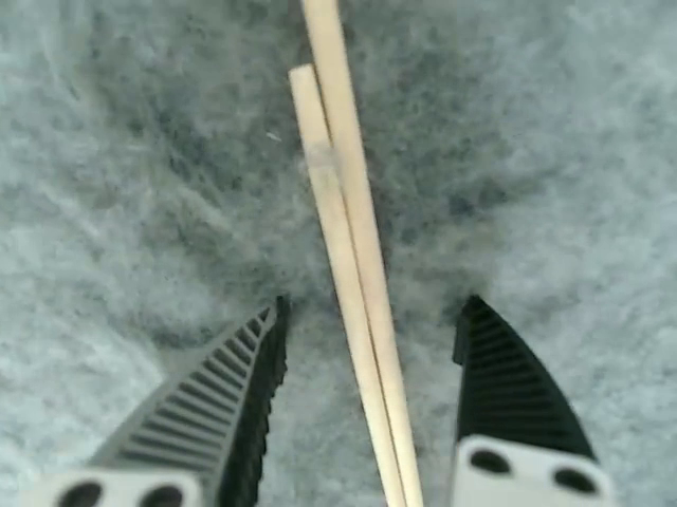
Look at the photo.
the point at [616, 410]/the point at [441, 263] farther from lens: the point at [616, 410]
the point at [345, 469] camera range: 0.158 m
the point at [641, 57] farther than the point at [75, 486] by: 0.020 m
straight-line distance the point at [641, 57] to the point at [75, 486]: 0.125 m
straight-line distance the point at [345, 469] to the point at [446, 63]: 0.127 m
